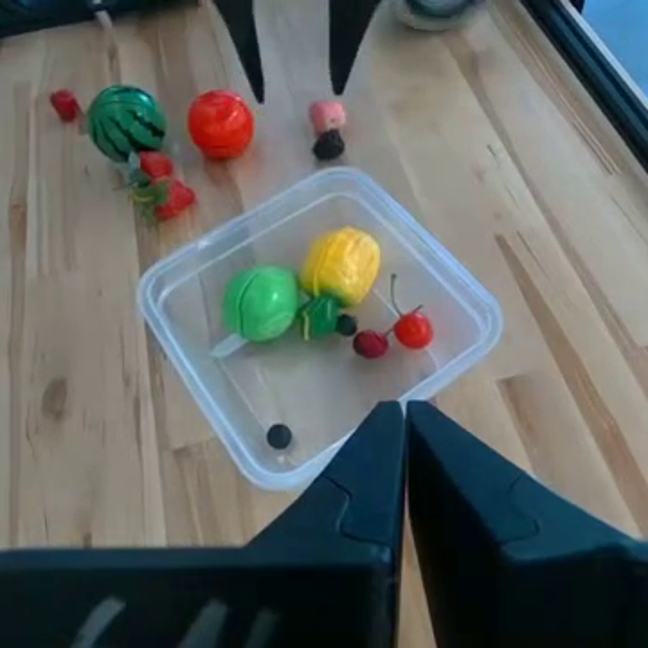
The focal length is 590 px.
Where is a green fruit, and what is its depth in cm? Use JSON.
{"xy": [260, 299], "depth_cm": 37.6}
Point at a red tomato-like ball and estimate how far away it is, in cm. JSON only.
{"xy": [220, 119], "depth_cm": 47.2}
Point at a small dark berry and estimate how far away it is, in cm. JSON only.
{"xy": [279, 434], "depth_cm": 36.5}
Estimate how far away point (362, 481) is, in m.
0.072
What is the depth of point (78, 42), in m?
0.598
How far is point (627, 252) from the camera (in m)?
0.430
